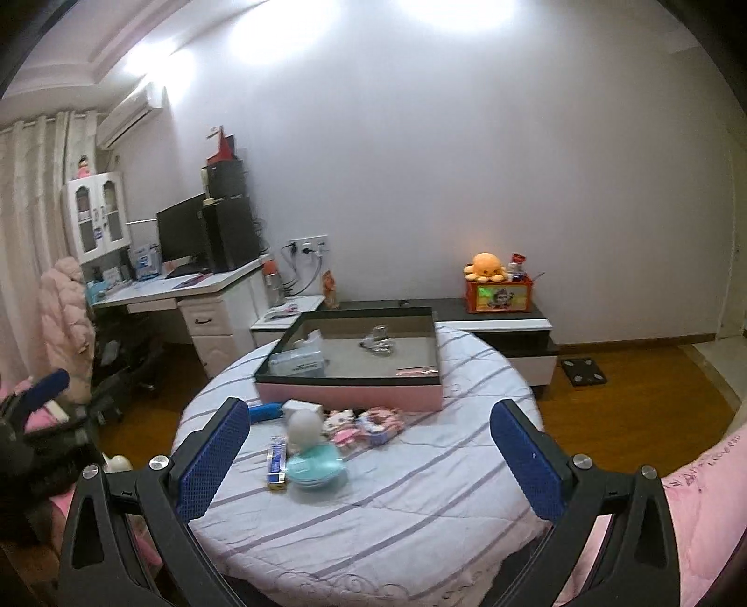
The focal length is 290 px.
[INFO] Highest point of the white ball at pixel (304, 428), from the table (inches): 2
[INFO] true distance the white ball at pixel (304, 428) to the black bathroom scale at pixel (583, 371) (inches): 67
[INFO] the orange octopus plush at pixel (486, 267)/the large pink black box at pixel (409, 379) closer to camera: large pink black box
